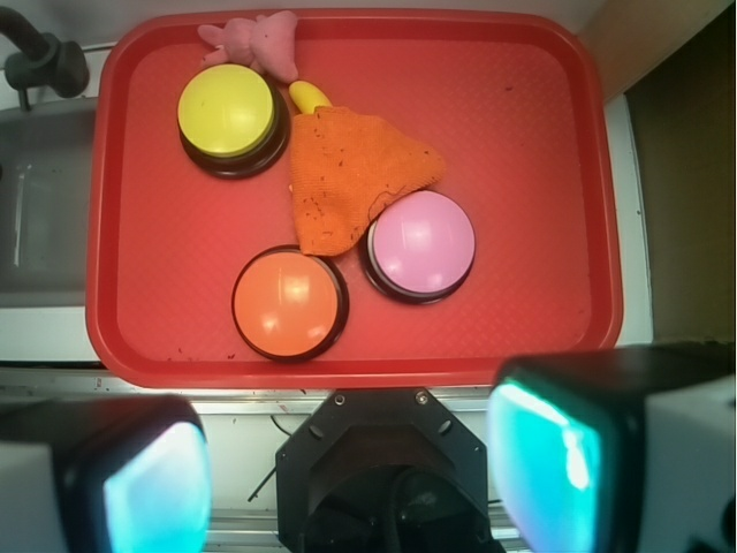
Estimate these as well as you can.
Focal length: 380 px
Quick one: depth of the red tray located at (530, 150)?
31.5 centimeters

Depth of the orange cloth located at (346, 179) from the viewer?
26.9 centimeters

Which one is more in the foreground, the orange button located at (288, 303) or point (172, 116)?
the orange button located at (288, 303)

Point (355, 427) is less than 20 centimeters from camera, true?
nope

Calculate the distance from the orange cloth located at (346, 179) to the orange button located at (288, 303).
9.7 centimeters

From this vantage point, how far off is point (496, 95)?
31.8 centimeters

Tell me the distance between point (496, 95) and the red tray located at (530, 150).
5.6 centimeters

